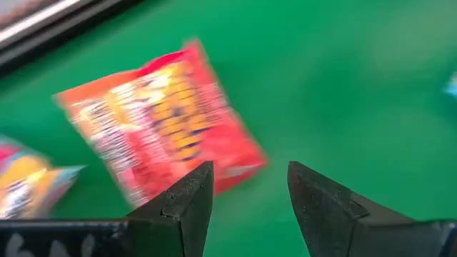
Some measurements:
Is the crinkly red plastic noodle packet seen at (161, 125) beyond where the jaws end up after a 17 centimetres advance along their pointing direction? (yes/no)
No.
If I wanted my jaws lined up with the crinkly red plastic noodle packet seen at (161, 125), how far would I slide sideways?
6.6 centimetres to the left.
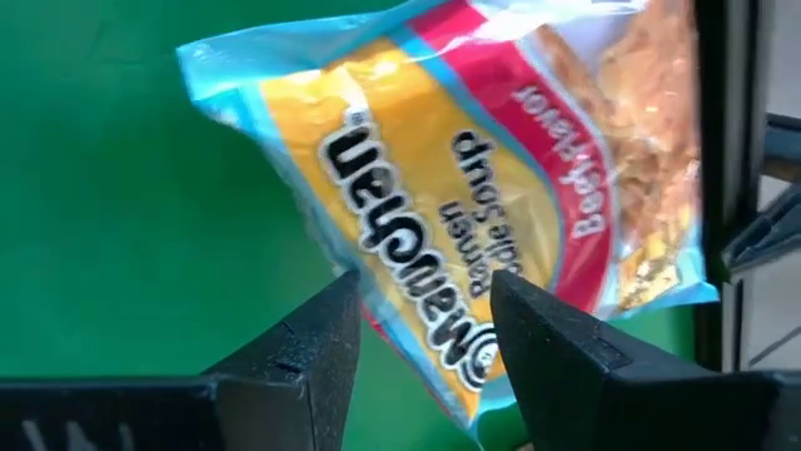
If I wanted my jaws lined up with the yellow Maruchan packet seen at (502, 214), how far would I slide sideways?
1.8 centimetres to the right.
